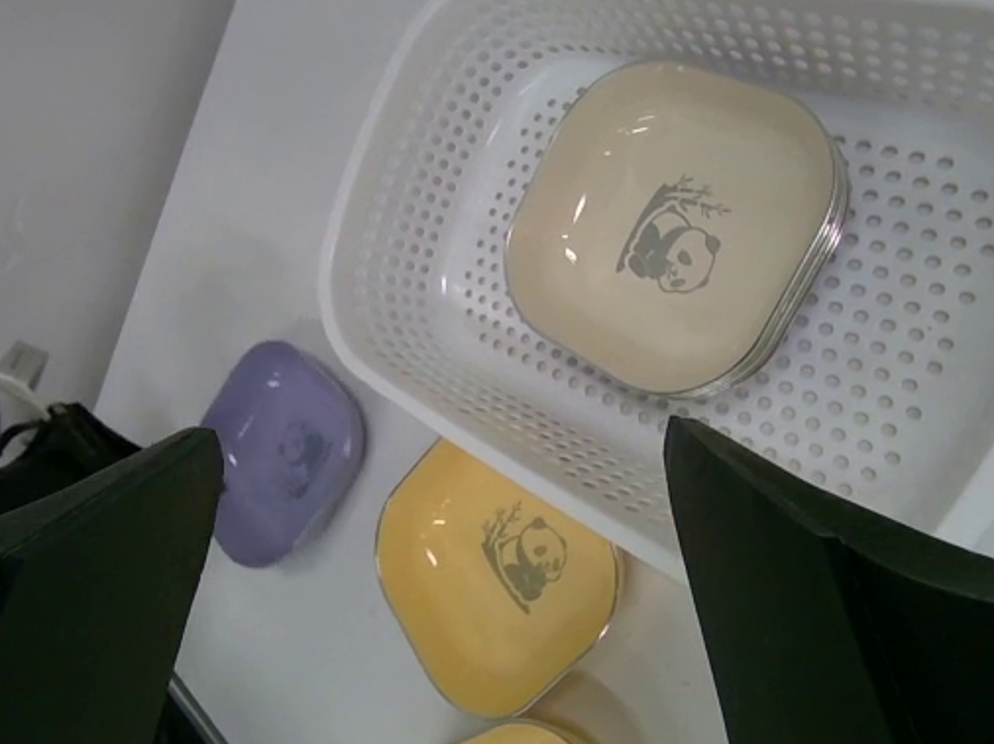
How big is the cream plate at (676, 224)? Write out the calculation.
Actual span ≈ 14.3 cm
Opposite edges: (605, 369), (747, 84)
Span in pixels = √((747 - 605)² + (369 - 84)²) = 318 px
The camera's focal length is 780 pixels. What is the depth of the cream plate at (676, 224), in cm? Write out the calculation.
Depth = focal length × actual span / span in pixels = 780 × 14.3 / 318 = 35.1 cm
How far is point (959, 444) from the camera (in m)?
0.309
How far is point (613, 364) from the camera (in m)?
0.367
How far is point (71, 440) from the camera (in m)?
0.500
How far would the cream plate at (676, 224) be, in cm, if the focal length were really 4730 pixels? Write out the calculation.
Depth = focal length × actual span / span in pixels = 4730 × 14.3 / 318 = 212.7 cm
